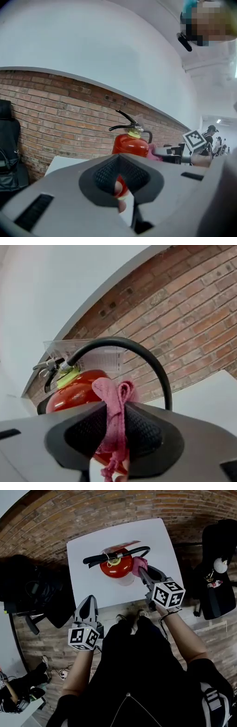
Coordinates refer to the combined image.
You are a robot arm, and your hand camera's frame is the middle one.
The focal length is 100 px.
1. Distance of the cloth at column 113, row 427 from the lens, in inches?
4.1
2. How much farther from the viewer is the surface at column 72, row 332 than the surface at column 97, row 354, in inches?
19.0
3. Tell me the distance from the camera to the surface at column 208, row 348. In inches, please.
16.9
4. Is the surface at column 178, row 342 more than 38 inches from where the picture was taken?
No.
